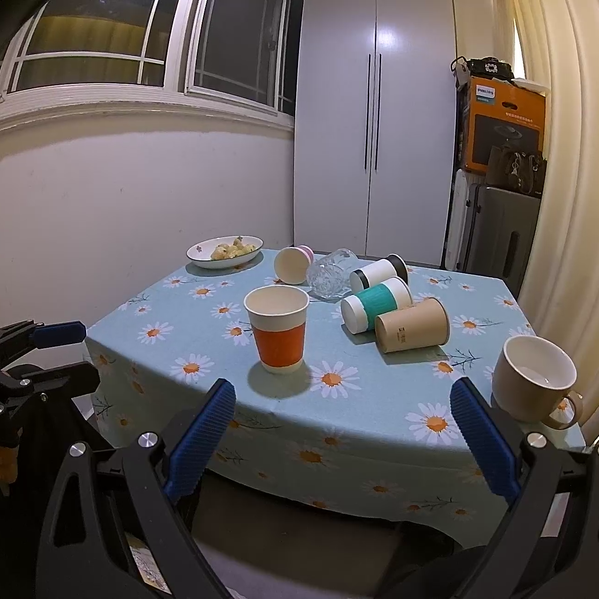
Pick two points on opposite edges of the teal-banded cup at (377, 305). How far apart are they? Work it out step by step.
Actual size ≈ 10.5 cm
Opposite edges: (344, 320), (409, 291)
Size in the image = √((409 - 344)² + (320 - 291)²) = 71 px
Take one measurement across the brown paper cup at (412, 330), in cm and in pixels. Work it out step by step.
Actual size ≈ 5.3 cm
Opposite edges: (409, 308), (415, 348)
Size in the image = √((415 - 409)² + (348 - 308)²) = 40 px
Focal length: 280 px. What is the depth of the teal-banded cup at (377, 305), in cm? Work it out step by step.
Distance from the camera = focal length · actual size / size in the image = 280 · 10.5 / 71 = 41.4 cm
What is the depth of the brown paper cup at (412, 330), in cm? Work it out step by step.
Distance from the camera = focal length · actual size / size in the image = 280 · 5.3 / 40 = 37.1 cm
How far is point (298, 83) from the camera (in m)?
1.391
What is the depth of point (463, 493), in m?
0.267
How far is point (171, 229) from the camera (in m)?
0.866
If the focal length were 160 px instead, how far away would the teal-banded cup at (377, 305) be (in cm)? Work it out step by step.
Distance from the camera = focal length · actual size / size in the image = 160 · 10.5 / 71 = 23.7 cm
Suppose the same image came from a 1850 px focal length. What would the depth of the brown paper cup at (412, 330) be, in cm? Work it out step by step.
Distance from the camera = focal length · actual size / size in the image = 1850 · 5.3 / 40 = 245.1 cm
